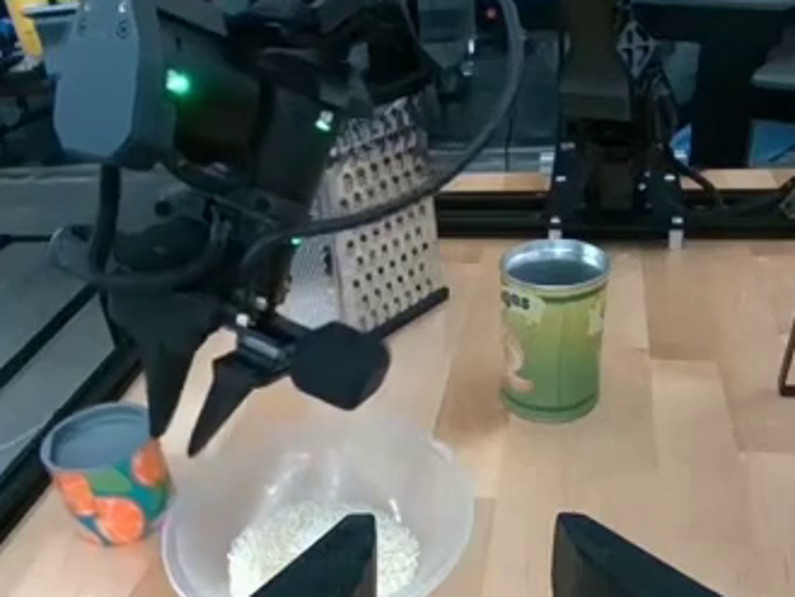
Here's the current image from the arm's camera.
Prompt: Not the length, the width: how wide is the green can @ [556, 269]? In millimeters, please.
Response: 58 millimeters

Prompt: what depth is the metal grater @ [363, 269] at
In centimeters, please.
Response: 58.6 centimeters

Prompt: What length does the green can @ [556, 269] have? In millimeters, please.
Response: 116 millimeters

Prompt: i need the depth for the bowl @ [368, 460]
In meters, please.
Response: 0.455 meters

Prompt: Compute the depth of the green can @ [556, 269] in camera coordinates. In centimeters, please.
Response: 49.4 centimeters

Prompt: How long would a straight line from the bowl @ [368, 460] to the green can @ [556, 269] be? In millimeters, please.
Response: 171 millimeters

